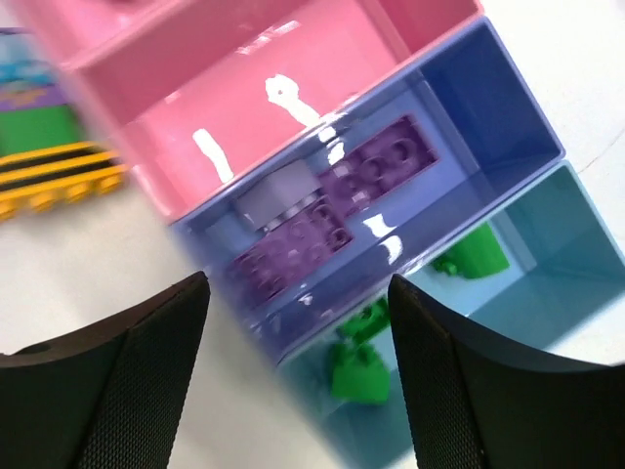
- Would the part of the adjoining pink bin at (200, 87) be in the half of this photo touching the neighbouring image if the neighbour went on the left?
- Yes
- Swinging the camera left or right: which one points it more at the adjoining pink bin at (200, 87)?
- Left
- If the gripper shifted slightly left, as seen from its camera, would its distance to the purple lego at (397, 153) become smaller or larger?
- Larger
